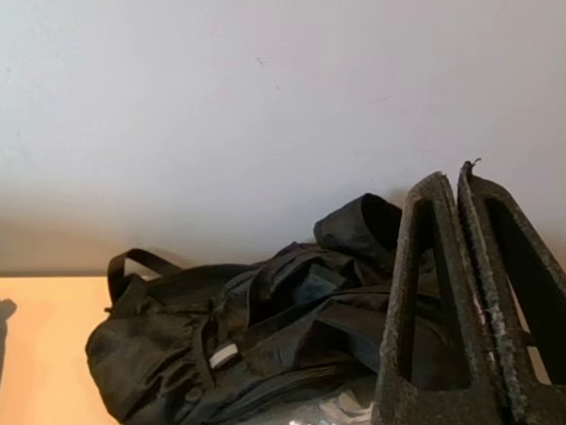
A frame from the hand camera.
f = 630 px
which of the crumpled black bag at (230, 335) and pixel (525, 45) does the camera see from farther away crumpled black bag at (230, 335)
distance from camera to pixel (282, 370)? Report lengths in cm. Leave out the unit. 60.5
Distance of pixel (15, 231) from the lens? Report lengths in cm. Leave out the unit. 86.9
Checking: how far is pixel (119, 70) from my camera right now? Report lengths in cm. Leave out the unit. 65.8
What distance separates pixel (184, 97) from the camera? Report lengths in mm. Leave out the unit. 669
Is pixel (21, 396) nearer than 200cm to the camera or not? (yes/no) yes
